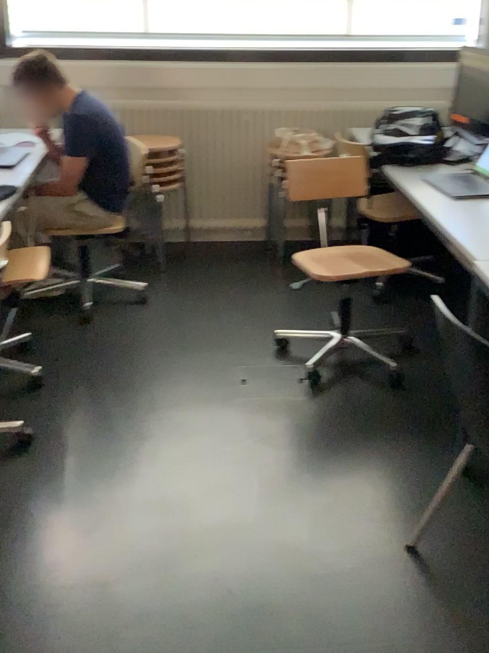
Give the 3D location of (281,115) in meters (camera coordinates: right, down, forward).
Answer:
(0.21, -1.20, 4.72)

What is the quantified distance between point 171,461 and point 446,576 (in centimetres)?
100

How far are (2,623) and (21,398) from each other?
1.15 m

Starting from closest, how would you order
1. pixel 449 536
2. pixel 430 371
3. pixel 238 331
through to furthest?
1. pixel 449 536
2. pixel 430 371
3. pixel 238 331

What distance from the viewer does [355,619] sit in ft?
7.16

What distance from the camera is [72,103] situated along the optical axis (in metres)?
3.69

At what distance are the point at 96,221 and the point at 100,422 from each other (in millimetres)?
1115

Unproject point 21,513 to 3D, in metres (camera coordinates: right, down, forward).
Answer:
(-0.67, 0.56, 2.60)

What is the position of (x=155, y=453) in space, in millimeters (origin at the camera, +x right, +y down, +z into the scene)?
(-303, 432, 2905)

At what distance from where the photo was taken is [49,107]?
3.68 m

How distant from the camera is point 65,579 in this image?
2330 millimetres

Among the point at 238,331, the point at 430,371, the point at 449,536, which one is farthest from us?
the point at 238,331

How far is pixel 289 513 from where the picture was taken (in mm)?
2600

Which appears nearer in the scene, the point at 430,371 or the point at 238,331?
the point at 430,371

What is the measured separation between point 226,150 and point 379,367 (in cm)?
188

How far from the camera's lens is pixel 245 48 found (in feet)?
15.2

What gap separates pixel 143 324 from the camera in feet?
12.8

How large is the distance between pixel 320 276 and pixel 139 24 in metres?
2.39

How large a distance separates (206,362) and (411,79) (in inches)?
89.3

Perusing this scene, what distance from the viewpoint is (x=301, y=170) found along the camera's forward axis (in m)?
3.56

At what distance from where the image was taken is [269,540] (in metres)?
2.48
